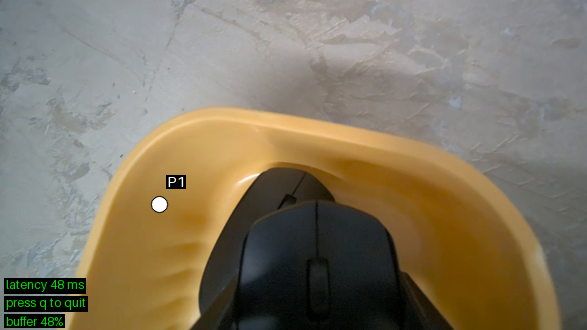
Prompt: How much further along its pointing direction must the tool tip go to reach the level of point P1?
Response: Roughly 1.1 in.

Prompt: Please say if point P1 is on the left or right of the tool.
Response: Left.

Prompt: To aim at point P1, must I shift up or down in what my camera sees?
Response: Up.

